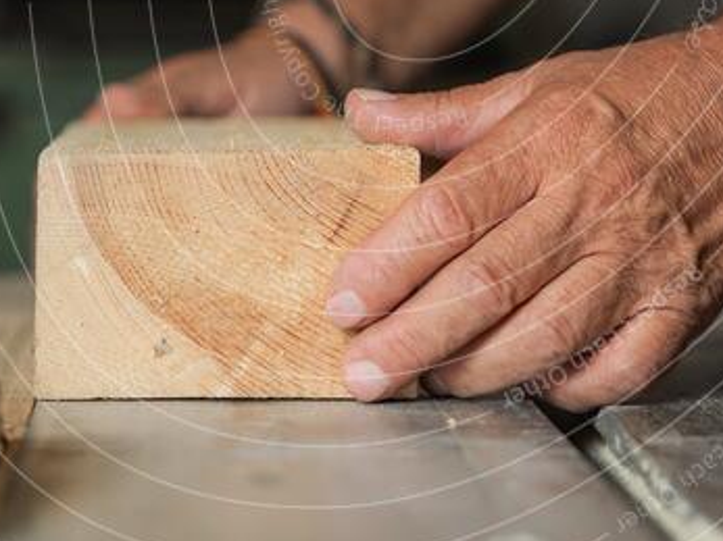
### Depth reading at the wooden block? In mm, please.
Approximately 964 millimetres.

